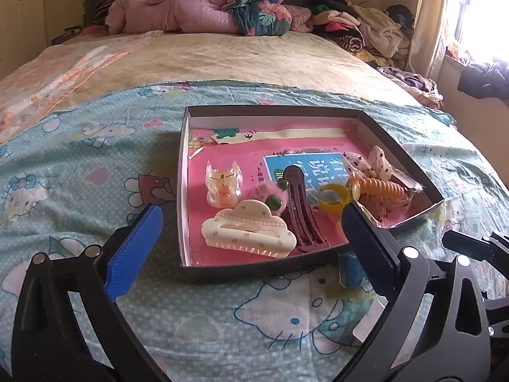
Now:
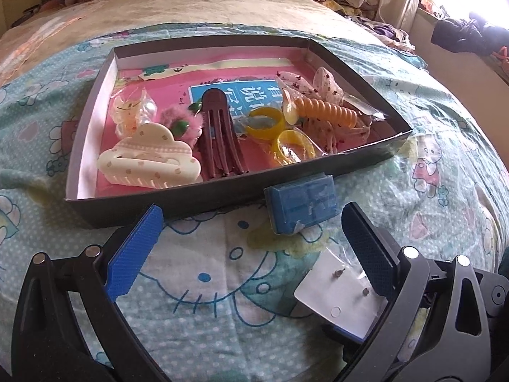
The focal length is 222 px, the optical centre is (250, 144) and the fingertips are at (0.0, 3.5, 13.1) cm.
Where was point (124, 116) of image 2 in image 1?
[218, 186]
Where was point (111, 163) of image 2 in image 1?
[217, 233]
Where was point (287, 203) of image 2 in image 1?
[358, 266]
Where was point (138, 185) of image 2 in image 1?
[237, 250]
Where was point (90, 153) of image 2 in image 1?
[185, 217]
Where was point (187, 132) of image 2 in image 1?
[280, 208]
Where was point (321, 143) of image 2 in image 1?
[375, 214]
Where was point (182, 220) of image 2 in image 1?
[275, 278]
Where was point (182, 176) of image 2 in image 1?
[283, 247]
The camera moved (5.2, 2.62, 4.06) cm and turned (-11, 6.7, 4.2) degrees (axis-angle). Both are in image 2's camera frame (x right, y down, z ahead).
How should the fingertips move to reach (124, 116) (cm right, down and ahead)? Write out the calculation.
Match in image 1: (218, 186)
Lens distortion: too large to triangulate
Estimated depth ≈ 16.1 cm
Right of the camera ≈ -10.5 cm
Down from the camera ≈ -2.4 cm
From the fingertips = (right, down, depth) - fingertips = (-10.5, -2.4, 16.1) - (0.0, 3.5, 13.1) = (-10.5, -5.9, 3.0) cm
Is that point where the fingertips would close? no
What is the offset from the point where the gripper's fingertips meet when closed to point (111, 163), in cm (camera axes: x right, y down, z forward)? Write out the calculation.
Match in image 1: (217, 233)
Lens distortion: too large to triangulate
Estimated depth ≈ 12.7 cm
Right of the camera ≈ -9.3 cm
Down from the camera ≈ 1.3 cm
From the fingertips = (right, down, depth) - fingertips = (-9.3, 1.3, 12.7) - (0.0, 3.5, 13.1) = (-9.3, -2.2, -0.4) cm
Is that point where the fingertips would close? no
